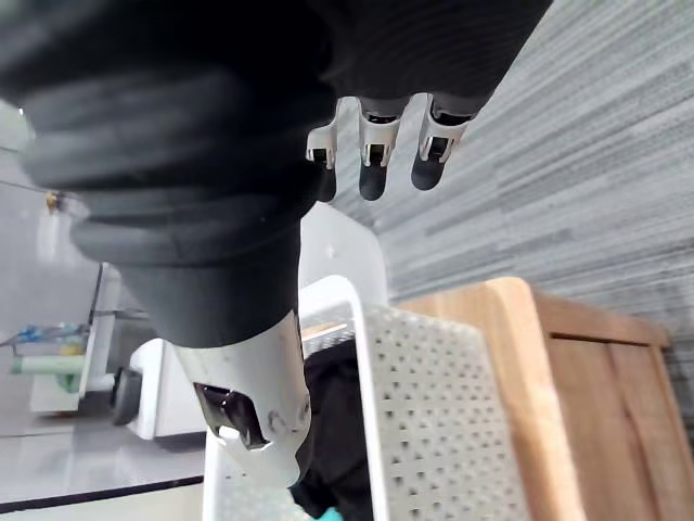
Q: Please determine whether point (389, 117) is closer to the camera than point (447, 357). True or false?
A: True
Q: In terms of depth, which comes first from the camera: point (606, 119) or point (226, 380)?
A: Point (226, 380)
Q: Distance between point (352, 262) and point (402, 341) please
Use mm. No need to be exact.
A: 757 mm
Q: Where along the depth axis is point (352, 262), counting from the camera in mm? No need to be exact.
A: 967 mm
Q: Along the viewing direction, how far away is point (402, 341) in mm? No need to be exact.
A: 214 mm
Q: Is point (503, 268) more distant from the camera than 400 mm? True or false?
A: True
